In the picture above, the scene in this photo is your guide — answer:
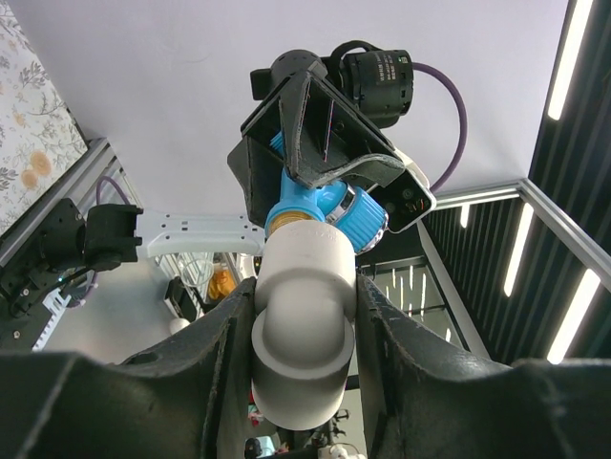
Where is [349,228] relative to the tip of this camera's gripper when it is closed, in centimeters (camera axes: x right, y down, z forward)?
(2.4, -2.1, 6.6)

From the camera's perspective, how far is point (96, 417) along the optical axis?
0.038 metres

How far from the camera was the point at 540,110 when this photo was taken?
2.592 ft

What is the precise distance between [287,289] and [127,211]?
19.19 inches

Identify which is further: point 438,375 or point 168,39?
point 168,39

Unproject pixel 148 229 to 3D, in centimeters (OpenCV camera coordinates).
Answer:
(-23.4, -0.2, 53.5)

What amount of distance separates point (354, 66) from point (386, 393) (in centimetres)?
27.9

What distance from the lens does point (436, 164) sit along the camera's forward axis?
867 millimetres

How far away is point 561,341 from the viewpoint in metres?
2.701

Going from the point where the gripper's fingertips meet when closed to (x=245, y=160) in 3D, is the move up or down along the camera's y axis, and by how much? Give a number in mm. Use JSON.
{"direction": "up", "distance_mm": 61}

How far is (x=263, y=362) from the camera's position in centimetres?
11.4

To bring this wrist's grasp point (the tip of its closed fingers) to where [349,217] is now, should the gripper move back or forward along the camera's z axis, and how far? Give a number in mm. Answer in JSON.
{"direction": "forward", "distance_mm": 64}

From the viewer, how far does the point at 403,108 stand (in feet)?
1.065

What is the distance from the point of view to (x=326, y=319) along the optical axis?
0.380 ft

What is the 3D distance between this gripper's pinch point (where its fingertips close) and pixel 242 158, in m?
0.106

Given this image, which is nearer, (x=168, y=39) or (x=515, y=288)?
(x=168, y=39)

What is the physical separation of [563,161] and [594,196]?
32.1 centimetres

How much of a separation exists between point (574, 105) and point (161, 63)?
250.8cm

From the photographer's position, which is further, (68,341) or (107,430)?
(68,341)

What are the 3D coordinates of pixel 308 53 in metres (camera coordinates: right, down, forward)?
(-0.002, -0.150, 0.316)

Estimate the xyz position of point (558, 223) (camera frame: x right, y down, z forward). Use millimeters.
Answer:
(513, -15, 768)

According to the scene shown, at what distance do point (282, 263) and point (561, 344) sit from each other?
3.272 m

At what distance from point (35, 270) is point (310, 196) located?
508 mm

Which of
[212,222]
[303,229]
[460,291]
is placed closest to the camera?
[303,229]

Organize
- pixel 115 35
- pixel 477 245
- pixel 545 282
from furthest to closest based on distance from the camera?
pixel 477 245, pixel 545 282, pixel 115 35

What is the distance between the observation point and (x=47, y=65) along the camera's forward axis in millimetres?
664

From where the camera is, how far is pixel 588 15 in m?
1.966
